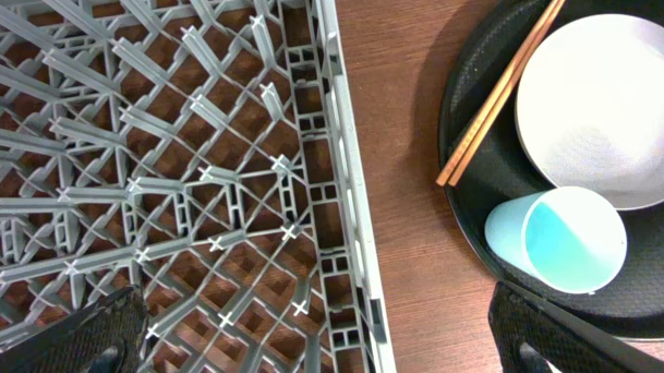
Give the sideways direction in the photo in which the cup seen at <554, 230> must be moved to align with the gripper. Answer in JSON. -> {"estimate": "left"}
Approaching the black tray seen at <627, 308>: gripper down or up in the image? Answer in JSON. -> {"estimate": "down"}
Looking at this image, if the gripper moves 0.25 meters forward, will the fingertips stop short of the cup seen at <554, 230>? Answer in JSON. -> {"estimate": false}
Looking from the black tray seen at <627, 308> in the image, is the cup seen at <554, 230> up or down? Answer in JSON. -> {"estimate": "up"}
So if the arm pushes the gripper 0.34 meters forward, do the fingertips end up past the black tray seen at <627, 308> or not? Answer in JSON. -> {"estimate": true}
